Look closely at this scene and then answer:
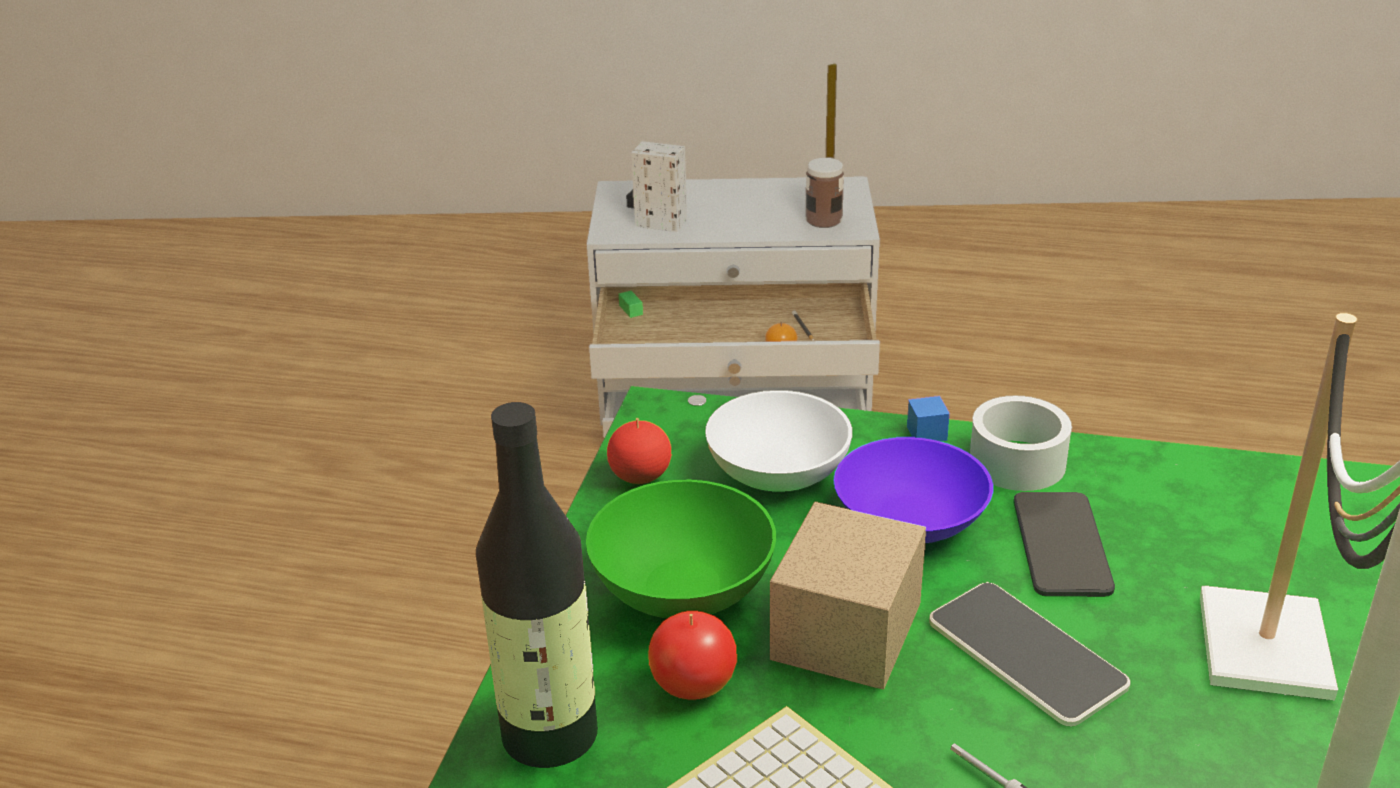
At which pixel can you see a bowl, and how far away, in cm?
(778, 439), 145.4 cm

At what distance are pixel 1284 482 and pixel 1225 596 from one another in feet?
0.702

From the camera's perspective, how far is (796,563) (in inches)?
45.94

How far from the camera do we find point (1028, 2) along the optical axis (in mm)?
3734

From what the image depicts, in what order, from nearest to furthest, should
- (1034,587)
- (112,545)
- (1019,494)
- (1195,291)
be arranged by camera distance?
1. (1034,587)
2. (1019,494)
3. (112,545)
4. (1195,291)

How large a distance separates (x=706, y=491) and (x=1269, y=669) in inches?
19.53

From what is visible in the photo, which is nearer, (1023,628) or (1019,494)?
(1023,628)

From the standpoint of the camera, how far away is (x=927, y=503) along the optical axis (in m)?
1.364

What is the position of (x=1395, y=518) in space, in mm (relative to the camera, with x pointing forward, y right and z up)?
(862, 417, -75)

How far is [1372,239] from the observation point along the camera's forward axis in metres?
3.807

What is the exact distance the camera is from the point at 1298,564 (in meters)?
1.282

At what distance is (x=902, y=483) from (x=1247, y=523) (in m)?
0.319

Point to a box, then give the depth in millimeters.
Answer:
(846, 594), 1133 millimeters

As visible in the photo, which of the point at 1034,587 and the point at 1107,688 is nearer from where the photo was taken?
the point at 1107,688

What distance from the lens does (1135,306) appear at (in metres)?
3.540

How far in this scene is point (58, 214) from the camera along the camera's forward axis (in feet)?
13.468

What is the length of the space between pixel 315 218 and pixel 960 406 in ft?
6.449

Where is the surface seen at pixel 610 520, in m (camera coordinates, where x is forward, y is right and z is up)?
(1.288, -0.080, -0.113)

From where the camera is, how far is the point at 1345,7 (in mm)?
3729
